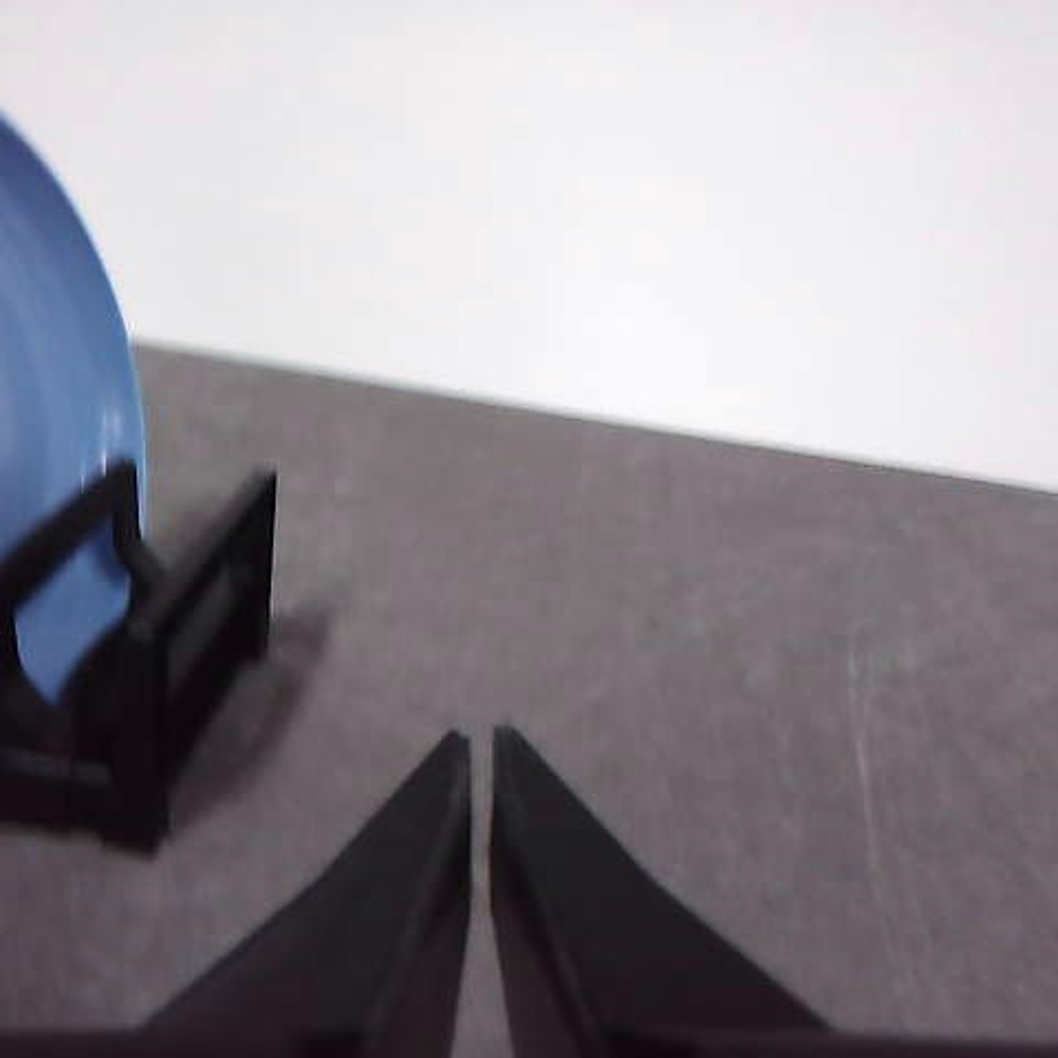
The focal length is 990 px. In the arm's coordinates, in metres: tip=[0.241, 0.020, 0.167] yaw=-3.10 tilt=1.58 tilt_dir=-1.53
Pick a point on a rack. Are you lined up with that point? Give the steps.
Rack: at (148, 640)
Spot straight below the gripper: below the picture
Error right in the picture ≈ -0.086 m
Error up in the picture ≈ 0.141 m
Picture right, in the arm's axes = (cos(yaw), sin(yaw)) = (cos(-3.10), sin(-3.10)) = (-0.999, -0.042)
Picture up, in the arm's axes = (-sin(yaw), cos(yaw)) = (0.042, -0.999)
Move = error right * picture right + error up * picture up = -0.086 * (-0.999, -0.042) + 0.141 * (0.042, -0.999) = (0.092, -0.137) m
Goal = tip + move = (0.241, 0.020) + (0.092, -0.137) = (0.333, -0.117) m
Distance to move = sqrt(0.092^2 + (-0.137)^2) = 0.165 m
Lined up (within 0.02 m)? 0.165 >= 0.02, so no
